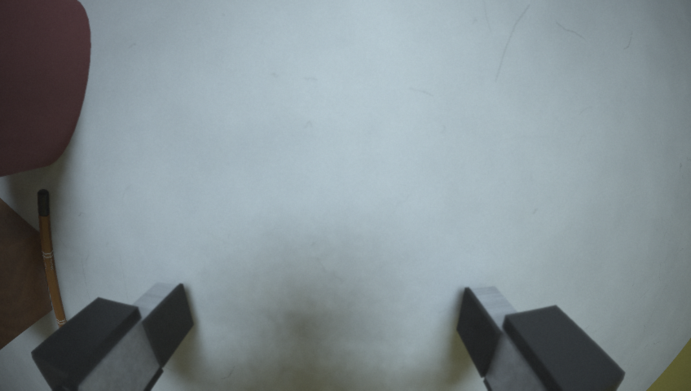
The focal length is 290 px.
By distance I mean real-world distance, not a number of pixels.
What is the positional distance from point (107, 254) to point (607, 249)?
0.24 meters

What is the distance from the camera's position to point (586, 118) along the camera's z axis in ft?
0.29

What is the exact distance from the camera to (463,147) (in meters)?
0.09

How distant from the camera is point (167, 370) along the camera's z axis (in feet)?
0.39

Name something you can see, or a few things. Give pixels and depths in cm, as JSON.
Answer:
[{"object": "pencil", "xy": [49, 255], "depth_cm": 10.2}]

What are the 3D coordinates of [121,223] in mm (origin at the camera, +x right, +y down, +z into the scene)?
(-96, 12, 101)

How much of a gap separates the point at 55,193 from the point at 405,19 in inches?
6.98

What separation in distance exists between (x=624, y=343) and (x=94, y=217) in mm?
315

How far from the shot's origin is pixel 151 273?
105mm

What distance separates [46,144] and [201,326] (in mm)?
108

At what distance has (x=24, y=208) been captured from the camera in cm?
10.1

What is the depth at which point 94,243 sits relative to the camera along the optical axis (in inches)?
4.07

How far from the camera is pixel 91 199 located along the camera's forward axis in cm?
9.9

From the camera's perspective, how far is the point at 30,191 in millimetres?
99

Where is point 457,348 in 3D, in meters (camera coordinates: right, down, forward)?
(0.049, 0.067, 0.110)
